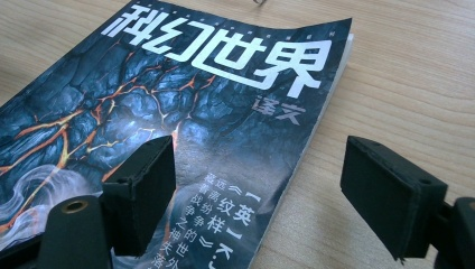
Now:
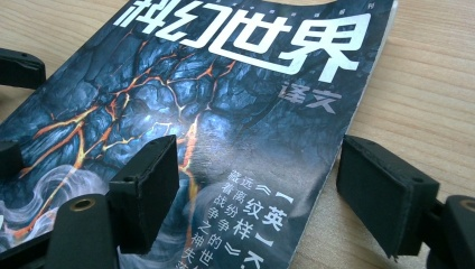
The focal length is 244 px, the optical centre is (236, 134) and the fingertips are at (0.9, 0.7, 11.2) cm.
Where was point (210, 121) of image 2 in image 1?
[190, 128]
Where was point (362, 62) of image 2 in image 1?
[323, 81]
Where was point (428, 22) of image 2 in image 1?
[380, 53]
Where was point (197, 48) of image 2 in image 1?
[181, 62]
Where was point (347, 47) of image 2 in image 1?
[312, 68]
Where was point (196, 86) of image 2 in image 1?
[179, 97]
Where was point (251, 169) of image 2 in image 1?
[225, 172]
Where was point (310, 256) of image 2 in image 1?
[273, 248]
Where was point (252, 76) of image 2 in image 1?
[230, 90]
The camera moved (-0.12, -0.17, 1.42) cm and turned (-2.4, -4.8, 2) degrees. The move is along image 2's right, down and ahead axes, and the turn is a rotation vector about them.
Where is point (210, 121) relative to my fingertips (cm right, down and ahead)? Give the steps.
In image 1: (190, 128)
Lens distortion: small
With the camera's turn undone = (190, 128) rotated by (2.4, 4.8, -2) degrees = (210, 119)
Disparity in y = 119 − 121 = -2 px, too small to triangulate
Depth by eye ≈ 12.0 cm
Right of the camera = (x − centre x) × depth ÷ focal length = (210 − 236) × 12.0 ÷ 244 = -1.3 cm
Down from the camera = (y − centre y) × depth ÷ focal length = (121 − 134) × 12.0 ÷ 244 = -0.6 cm
Offset = (right, down, depth) − fingertips = (-1.3, -0.6, 12.0) − (0.9, 0.7, 11.2) = (-2.2, -1.3, 0.8) cm
Is that point where the fingertips would close? maybe
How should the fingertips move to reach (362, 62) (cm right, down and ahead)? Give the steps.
In image 1: (323, 81)
Lens distortion: small
With the camera's turn undone = (323, 81) rotated by (2.4, 4.8, -2) degrees = (346, 65)
Disparity in x = 346 − 362 = -16 px
Pixels from centre = 346 − 236 = 110 px
Depth = (focal length × move right − pixels from centre × move ahead) ÷ disparity = (244 × (-0.12) − 110 × 1.42) ÷ (-16) = (-29.28 − 156.2) ÷ (-16) = -185.48 ÷ (-16) = 11.6 cm
Right of the camera = (x − centre x) × depth ÷ focal length = (362 − 236) × 11.6 ÷ 244 = 6.0 cm
Down from the camera = (y − centre y) × depth ÷ focal length = (62 − 134) × 11.6 ÷ 244 = -3.4 cm
Offset = (right, down, depth) − fingertips = (6.0, -3.4, 11.6) − (0.9, 0.7, 11.2) = (5.1, -4.1, 0.4) cm
Is that point where the fingertips would close? no
